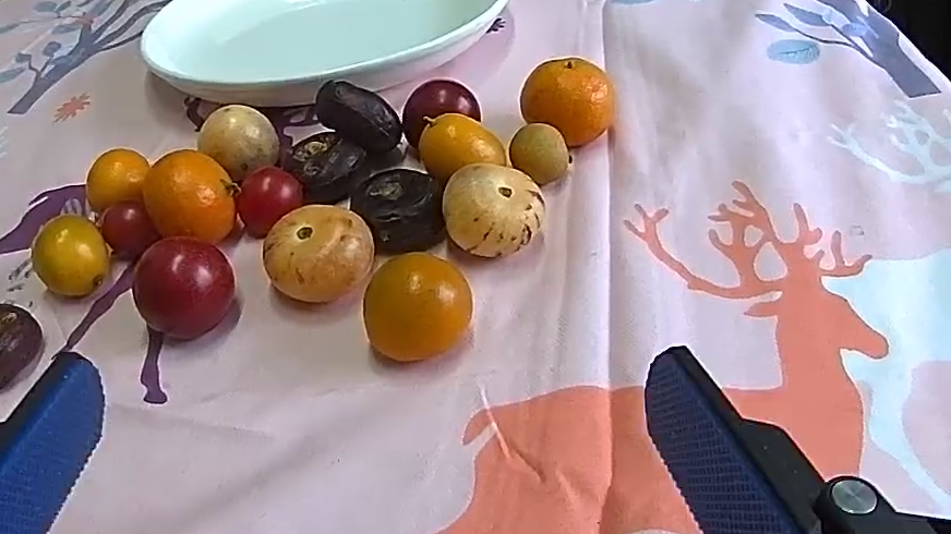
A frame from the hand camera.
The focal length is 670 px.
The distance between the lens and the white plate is 490 millimetres.
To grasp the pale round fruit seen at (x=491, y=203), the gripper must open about 39 millimetres.
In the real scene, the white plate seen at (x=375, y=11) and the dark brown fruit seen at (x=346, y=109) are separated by 190 millimetres, point to point.
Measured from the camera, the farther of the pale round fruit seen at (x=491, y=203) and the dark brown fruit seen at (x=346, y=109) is the dark brown fruit.
